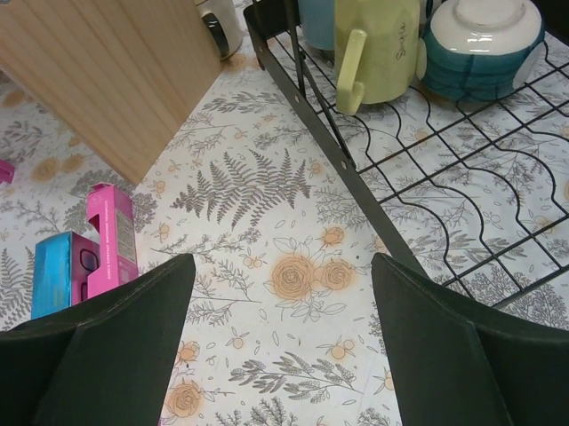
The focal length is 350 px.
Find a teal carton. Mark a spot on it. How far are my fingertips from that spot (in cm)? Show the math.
Where the fingertips would meet: at (281, 261), depth ≈ 14.9 cm
Teal carton: at (66, 256), depth ≈ 33.0 cm
Ahead = object depth − fingertip depth = 33.0 − 14.9 = 18.1 cm
Right of the fingertips ≈ -20.7 cm
Down from the fingertips ≈ 1.9 cm
Total distance = √(ahead² + right² + down²) = √(18.1² + (-20.7)² + 1.9²) = 27.6 cm
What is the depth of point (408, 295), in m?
0.105
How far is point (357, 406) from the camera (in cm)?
27.4
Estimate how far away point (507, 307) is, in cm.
28.4
